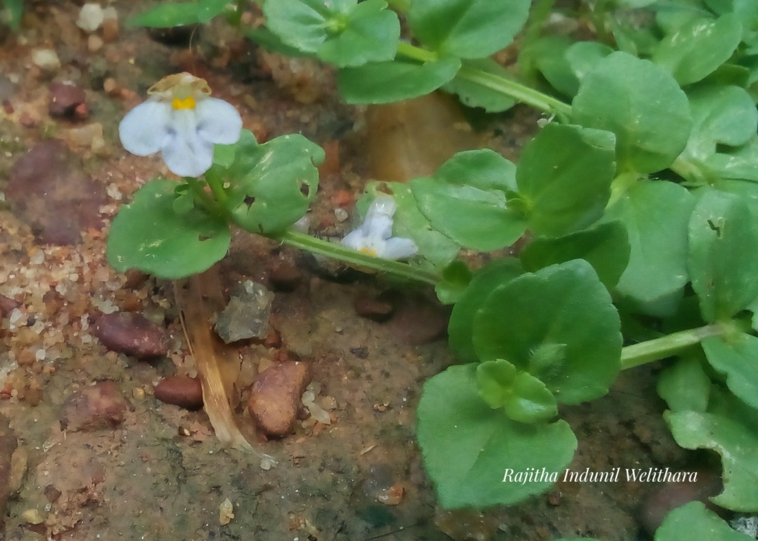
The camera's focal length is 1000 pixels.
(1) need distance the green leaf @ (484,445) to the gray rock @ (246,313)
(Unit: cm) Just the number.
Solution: 2.3
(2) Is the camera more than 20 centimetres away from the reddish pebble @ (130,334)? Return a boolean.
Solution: False
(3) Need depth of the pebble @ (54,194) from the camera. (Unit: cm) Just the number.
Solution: 8.4
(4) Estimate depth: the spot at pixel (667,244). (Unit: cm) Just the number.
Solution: 7.5
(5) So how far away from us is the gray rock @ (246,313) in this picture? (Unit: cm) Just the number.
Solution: 8.0
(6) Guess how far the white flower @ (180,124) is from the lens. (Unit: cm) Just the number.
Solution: 6.9
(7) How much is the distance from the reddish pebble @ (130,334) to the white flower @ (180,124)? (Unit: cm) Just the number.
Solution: 1.8
